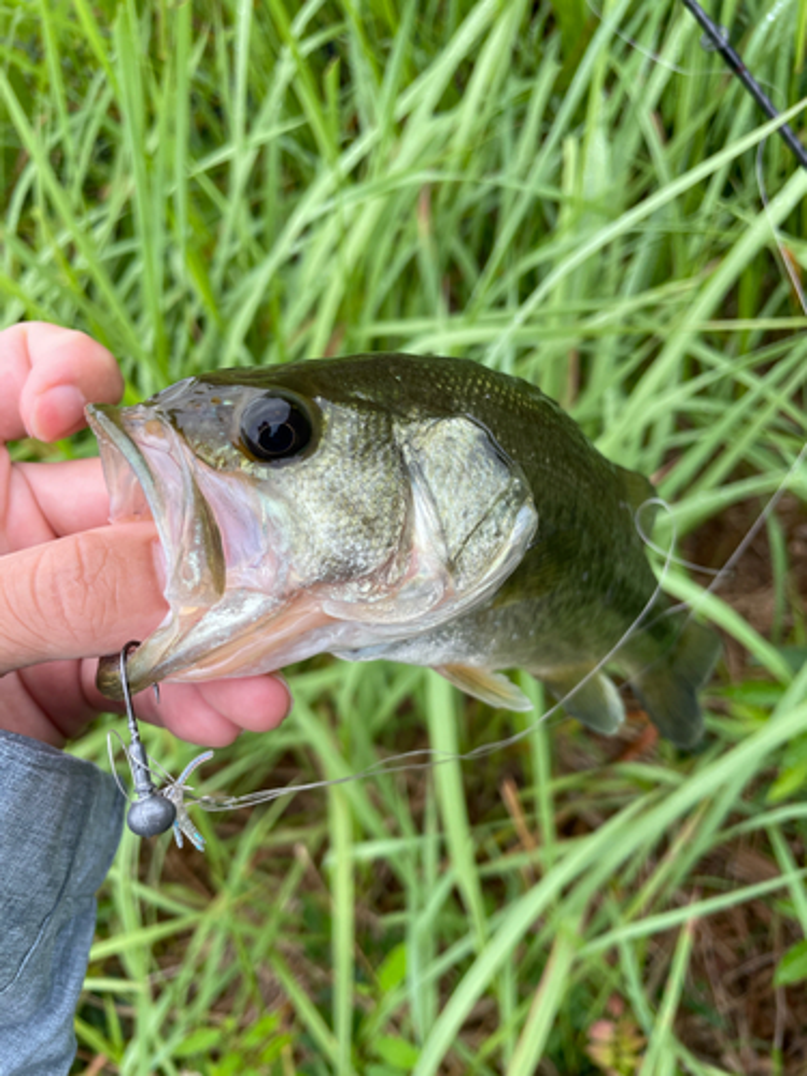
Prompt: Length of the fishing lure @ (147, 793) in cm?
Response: Around 5 centimeters

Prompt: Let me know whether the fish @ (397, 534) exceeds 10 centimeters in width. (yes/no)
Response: No

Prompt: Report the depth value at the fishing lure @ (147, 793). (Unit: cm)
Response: Around 23 centimeters

